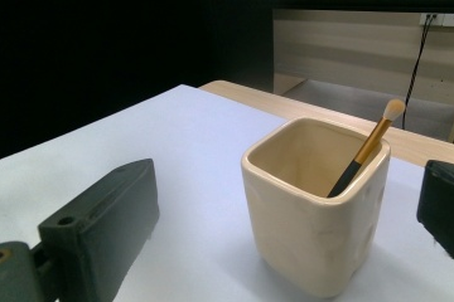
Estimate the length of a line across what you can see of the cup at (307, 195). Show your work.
True size ~ 12.7 cm
Edges: (290, 279), (324, 121)
Apparent size = sqrt((324 - 290)**2 + (279 - 121)**2) = 162 px
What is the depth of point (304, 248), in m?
0.177
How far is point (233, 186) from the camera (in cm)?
32.9
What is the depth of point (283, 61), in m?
1.724
